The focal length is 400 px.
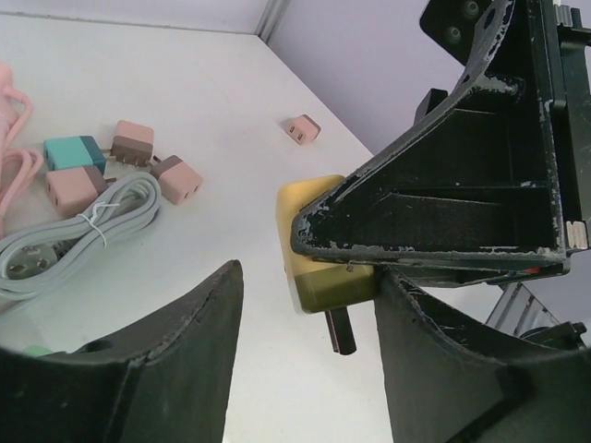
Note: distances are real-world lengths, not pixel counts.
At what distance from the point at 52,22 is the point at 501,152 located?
63.6cm

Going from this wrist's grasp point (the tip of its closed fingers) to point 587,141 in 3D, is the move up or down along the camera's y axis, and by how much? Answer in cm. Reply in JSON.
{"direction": "up", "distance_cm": 4.5}

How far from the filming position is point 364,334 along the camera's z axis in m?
0.457

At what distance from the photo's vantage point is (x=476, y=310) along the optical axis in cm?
59.2

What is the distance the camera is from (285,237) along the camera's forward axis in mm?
134

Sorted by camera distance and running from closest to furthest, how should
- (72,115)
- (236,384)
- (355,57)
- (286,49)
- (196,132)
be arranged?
1. (236,384)
2. (72,115)
3. (196,132)
4. (355,57)
5. (286,49)

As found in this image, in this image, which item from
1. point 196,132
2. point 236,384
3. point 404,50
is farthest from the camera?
point 404,50

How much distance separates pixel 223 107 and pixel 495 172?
0.538m

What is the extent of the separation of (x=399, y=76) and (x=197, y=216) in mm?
487

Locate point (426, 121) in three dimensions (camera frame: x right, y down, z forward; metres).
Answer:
(0.044, -0.034, 0.132)

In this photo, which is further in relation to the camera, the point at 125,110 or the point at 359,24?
the point at 359,24

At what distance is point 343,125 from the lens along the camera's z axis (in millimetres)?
766

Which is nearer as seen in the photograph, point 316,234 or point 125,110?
point 316,234

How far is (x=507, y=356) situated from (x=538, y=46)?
11.5cm

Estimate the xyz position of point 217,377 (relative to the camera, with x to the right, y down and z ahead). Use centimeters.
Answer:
(-2.0, 4.1, 10.4)

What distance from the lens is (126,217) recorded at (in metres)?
0.382

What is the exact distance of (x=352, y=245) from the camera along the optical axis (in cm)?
12.2

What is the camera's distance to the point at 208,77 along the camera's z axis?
64.8 centimetres

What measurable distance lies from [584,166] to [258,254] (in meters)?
0.365

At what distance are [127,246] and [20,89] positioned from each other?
0.767ft

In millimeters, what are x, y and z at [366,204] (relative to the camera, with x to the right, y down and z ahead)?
(23, -5, 126)

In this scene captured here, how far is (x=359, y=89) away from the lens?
2.574ft

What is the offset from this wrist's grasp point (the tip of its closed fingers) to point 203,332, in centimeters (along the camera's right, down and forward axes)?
(-2.5, 0.7, -5.8)

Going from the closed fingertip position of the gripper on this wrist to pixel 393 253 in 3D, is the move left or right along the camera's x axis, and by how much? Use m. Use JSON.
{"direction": "right", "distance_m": 0.026}

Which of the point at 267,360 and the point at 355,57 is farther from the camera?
the point at 355,57

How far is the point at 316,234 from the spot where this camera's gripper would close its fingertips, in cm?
3.1

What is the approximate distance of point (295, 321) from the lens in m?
0.425
